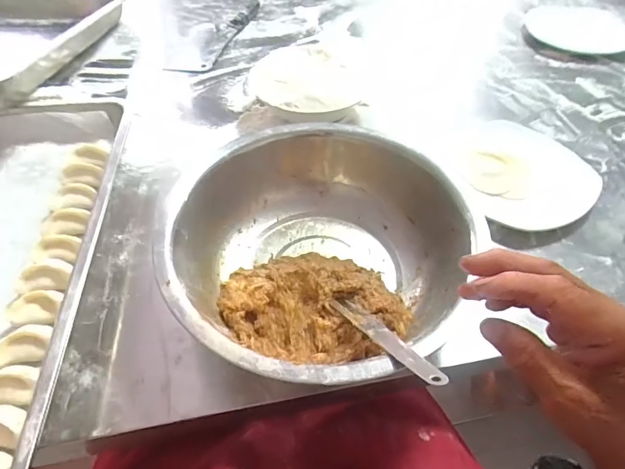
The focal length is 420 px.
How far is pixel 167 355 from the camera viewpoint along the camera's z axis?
14.83 inches

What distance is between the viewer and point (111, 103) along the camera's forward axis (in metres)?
0.550

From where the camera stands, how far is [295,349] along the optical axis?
355mm

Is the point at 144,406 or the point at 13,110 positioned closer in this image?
the point at 144,406

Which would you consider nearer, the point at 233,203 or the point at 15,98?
the point at 233,203

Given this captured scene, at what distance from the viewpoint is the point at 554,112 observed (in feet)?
1.999

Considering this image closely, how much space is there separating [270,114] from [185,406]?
16.25 inches

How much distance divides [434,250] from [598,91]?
46.6cm

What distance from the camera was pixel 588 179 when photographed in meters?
0.511

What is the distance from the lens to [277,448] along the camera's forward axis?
395 mm

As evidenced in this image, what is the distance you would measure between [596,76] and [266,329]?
2.222 ft

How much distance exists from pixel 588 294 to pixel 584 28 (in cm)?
77.5

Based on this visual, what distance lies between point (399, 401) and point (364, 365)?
0.152 metres

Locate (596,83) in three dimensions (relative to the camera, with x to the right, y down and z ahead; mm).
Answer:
(451, -239, 666)

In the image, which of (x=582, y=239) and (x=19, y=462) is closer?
(x=19, y=462)

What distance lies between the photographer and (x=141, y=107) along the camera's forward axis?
62.7cm

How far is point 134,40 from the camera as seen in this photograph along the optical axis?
2.485ft

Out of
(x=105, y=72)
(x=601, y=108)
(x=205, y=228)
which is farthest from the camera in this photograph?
(x=105, y=72)

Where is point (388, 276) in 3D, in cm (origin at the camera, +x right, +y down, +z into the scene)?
(7.9, 4.3, 43.5)

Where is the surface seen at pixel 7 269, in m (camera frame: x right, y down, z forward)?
(-0.318, 0.037, 0.437)

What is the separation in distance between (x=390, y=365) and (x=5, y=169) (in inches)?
20.94

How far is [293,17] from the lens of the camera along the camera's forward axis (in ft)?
2.628

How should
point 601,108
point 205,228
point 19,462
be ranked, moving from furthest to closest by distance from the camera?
1. point 601,108
2. point 205,228
3. point 19,462
